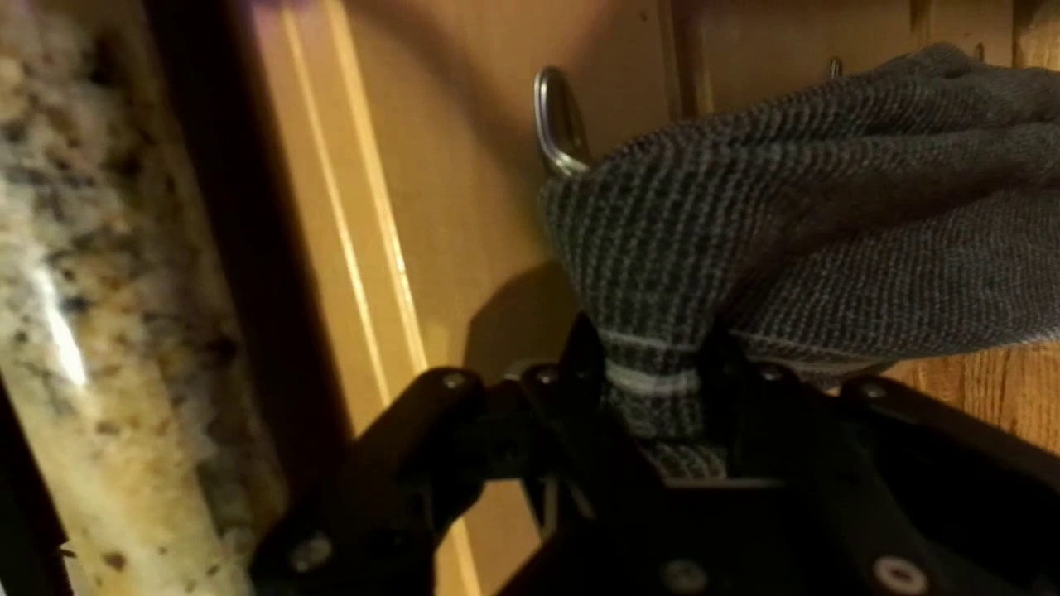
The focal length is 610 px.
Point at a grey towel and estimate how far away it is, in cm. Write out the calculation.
Position in the image: (874, 263)
Edge pixels: (784, 97), (878, 365)
Size in pixels = sqrt((878 - 784)^2 + (365 - 97)^2) = 284 px
Physical size ≈ 8.3 cm
Distance = focal length * physical size / size in pixels = 610 * 8.3 / 284 = 17.8 cm
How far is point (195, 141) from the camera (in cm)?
12.3
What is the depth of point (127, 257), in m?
0.10
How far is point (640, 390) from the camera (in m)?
0.15
